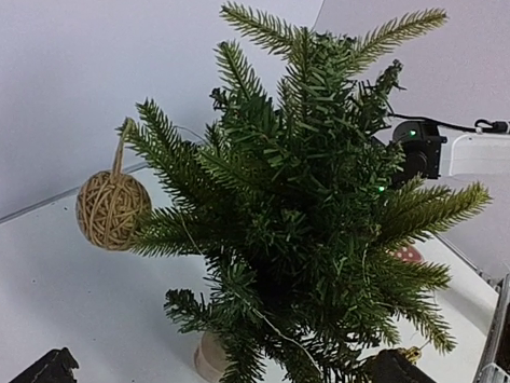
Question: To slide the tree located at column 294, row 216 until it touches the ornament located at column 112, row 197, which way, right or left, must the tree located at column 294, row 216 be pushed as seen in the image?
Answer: left

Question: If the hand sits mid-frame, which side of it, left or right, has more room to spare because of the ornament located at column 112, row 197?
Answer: right

